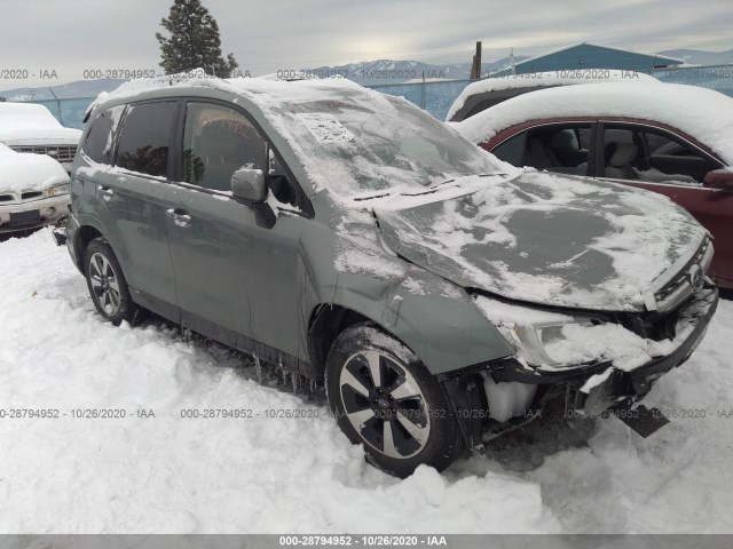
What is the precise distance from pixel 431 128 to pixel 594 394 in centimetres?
223

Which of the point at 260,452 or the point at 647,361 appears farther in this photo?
the point at 260,452

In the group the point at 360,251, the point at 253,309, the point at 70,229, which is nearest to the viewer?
the point at 360,251

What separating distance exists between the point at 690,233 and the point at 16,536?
335cm

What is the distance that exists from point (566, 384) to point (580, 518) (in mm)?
555

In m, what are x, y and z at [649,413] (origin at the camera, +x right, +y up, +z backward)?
(1.21, -0.60, -2.34)

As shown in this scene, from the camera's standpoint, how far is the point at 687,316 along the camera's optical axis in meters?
2.41

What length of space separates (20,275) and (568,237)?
18.4 feet

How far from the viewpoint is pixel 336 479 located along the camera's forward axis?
8.24ft

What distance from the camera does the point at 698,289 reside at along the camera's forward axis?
8.18ft

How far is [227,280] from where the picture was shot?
309 centimetres

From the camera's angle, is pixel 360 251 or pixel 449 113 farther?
pixel 449 113

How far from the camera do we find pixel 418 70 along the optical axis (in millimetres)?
13086

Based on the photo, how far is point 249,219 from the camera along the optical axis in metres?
2.89

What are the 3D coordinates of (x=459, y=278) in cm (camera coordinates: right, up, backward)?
(38, -2, -220)

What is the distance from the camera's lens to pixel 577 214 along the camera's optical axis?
109 inches

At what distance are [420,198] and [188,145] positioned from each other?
1.57 metres

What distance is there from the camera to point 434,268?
89.0 inches

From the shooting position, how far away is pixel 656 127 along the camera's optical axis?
424cm

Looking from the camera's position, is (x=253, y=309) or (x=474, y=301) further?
(x=253, y=309)

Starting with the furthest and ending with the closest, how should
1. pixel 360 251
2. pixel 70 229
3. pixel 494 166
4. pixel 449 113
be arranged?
pixel 449 113, pixel 70 229, pixel 494 166, pixel 360 251

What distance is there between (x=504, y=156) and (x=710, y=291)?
2569mm

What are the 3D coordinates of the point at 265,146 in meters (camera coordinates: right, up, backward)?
(-0.54, 0.68, -2.91)
